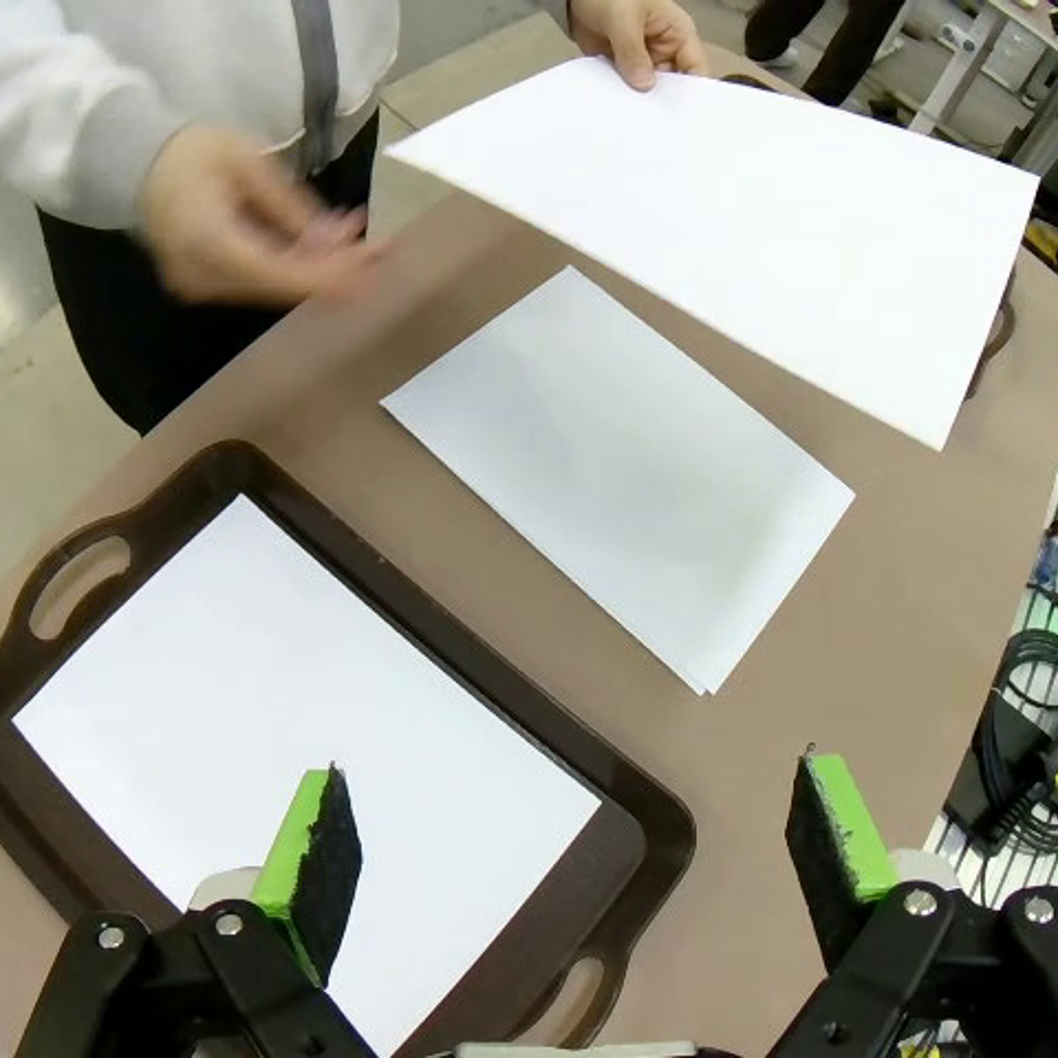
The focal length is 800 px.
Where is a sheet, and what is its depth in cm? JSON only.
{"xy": [649, 483], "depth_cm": 55.9}
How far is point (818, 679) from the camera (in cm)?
52.1
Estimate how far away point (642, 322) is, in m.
0.623
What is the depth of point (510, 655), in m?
0.486
